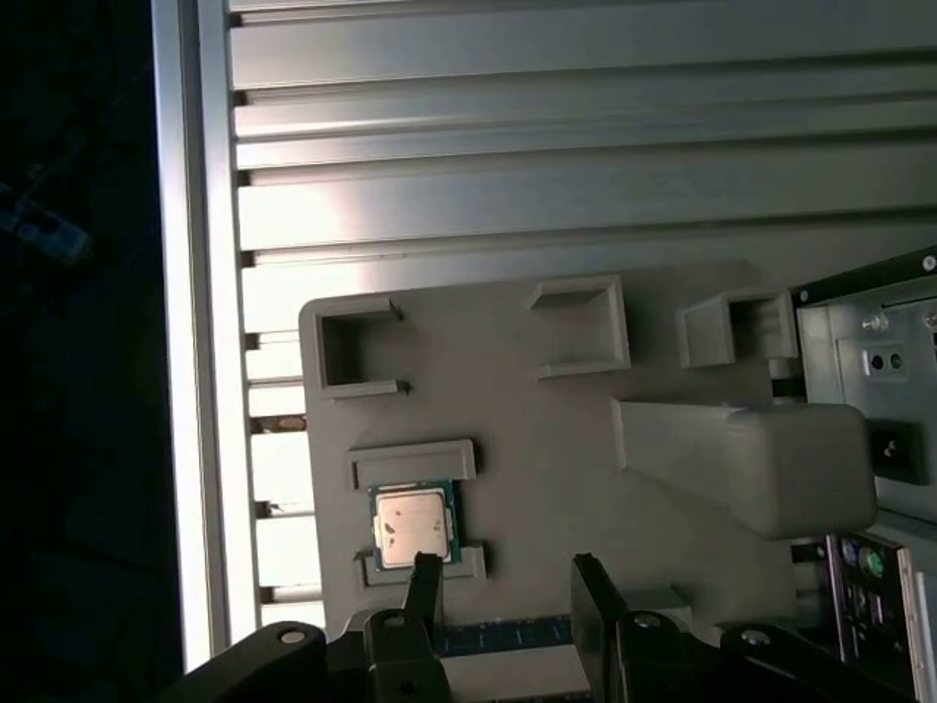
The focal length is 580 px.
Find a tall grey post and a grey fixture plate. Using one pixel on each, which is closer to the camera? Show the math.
Tall grey post: pixel (738, 453), depth: about 13.8 cm
Grey fixture plate: pixel (513, 382), depth: about 27.0 cm
Depths: 13.8 < 27.0
Answer: tall grey post
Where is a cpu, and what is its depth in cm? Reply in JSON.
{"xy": [415, 527], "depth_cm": 25.3}
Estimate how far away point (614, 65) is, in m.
0.284
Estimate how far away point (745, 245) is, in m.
0.281
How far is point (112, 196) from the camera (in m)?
1.098
